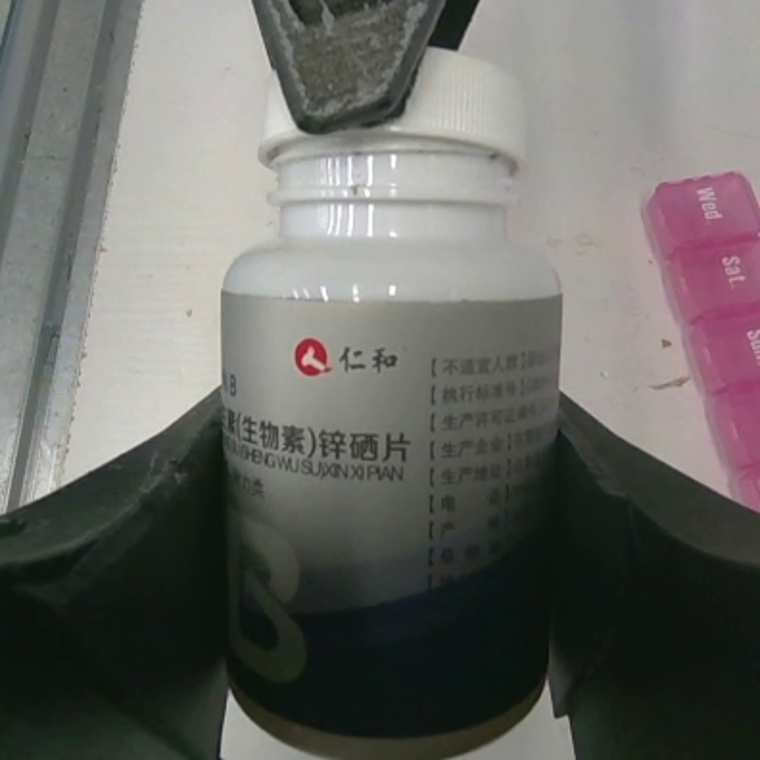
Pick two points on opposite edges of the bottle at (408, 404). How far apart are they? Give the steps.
Physical span ≈ 4.7 cm
Opposite edges: (223, 401), (555, 407)
Span in pixels = sqrt((555 - 223)^2 + (407 - 401)^2) = 332 px
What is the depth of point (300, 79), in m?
0.092
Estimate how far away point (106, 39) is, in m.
0.345
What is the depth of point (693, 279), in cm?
28.5
